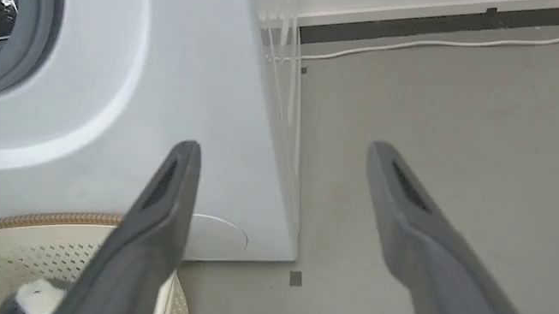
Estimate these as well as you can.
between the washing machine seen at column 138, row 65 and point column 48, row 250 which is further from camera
Point column 48, row 250, by depth.
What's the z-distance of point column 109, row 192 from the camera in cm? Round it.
Its depth is about 45 cm.
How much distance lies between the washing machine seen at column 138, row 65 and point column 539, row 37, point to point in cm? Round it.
Around 77 cm.
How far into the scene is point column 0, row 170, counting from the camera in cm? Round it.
Looks like 43 cm.
